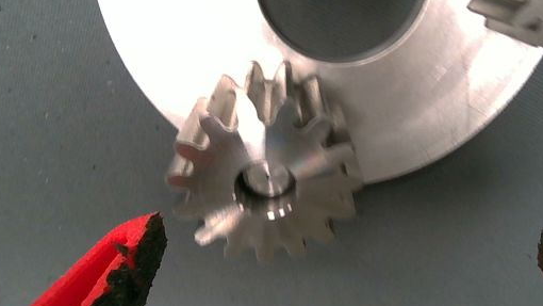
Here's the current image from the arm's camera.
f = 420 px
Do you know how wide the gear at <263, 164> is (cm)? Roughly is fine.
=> My estimate is 4 cm.
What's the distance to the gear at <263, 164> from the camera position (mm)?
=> Maybe 105 mm.
